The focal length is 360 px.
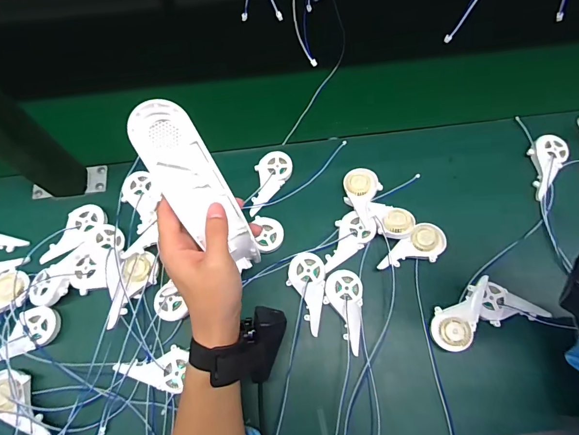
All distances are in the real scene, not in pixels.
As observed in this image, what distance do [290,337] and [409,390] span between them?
0.143 m

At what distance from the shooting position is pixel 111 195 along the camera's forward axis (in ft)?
1.600

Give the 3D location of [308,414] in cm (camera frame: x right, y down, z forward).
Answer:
(2.1, 21.5, 39.9)

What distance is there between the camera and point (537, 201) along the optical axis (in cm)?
48.8

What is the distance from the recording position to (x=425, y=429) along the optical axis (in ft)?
1.290

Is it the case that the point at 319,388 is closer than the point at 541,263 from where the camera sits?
Yes

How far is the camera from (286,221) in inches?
18.56

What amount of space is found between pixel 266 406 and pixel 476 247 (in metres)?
0.323

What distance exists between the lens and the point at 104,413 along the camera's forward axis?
390 mm

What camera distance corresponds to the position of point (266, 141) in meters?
0.525

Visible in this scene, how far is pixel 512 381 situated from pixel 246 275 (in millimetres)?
320

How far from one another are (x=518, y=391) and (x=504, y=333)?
60 mm

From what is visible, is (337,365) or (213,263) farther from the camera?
(337,365)

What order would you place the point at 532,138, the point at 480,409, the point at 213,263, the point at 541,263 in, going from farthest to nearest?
the point at 532,138 → the point at 541,263 → the point at 480,409 → the point at 213,263

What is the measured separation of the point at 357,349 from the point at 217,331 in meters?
0.183

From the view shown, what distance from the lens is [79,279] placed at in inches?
17.16

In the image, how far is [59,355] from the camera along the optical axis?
0.417 m

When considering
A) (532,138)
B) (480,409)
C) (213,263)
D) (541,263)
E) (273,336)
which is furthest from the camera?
(532,138)

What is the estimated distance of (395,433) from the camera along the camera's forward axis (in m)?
0.392

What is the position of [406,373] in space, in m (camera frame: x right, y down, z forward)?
(0.133, 0.177, 0.416)

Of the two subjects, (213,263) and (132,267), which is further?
(132,267)

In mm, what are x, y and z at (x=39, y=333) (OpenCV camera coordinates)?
(-286, 132, 413)

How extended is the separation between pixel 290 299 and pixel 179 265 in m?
0.166
